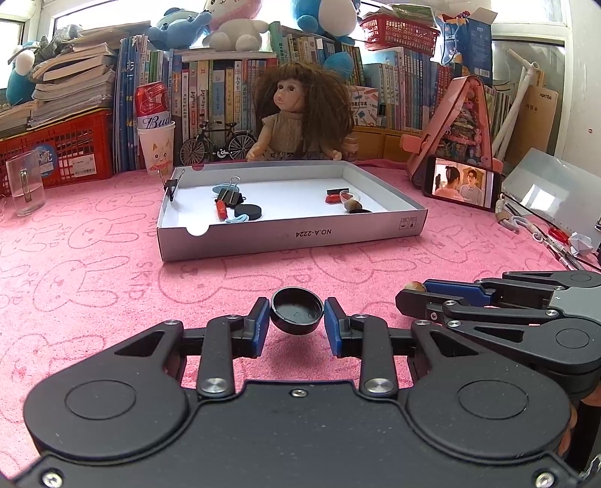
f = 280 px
Ranking pixel (419, 277) and pixel (133, 291) by depth, the farther comes out as pixel (419, 277).
From the viewpoint of this photo, pixel (254, 321) is 113 millimeters away.
The vector from pixel (328, 84) to pixel (254, 321) has a length of 470 millimeters.
The camera is separated from pixel (214, 96) by 544 millimeters.
